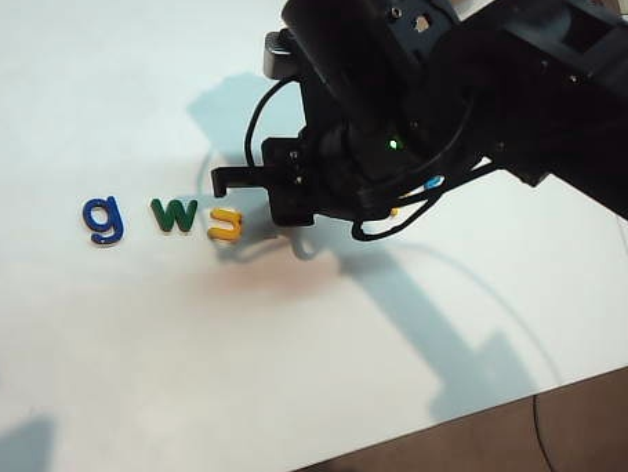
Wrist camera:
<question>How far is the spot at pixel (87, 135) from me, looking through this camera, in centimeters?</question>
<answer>About 46.1 centimeters from the camera.</answer>
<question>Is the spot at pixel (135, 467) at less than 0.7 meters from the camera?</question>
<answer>Yes.</answer>
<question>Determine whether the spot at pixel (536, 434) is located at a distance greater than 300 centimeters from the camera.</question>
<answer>No.</answer>
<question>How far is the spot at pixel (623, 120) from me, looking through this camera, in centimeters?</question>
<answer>Looks like 22.9 centimeters.</answer>
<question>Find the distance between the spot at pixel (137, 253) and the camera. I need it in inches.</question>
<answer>Maybe 17.7 inches.</answer>
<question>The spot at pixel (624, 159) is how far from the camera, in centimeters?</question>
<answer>Approximately 23.5 centimeters.</answer>
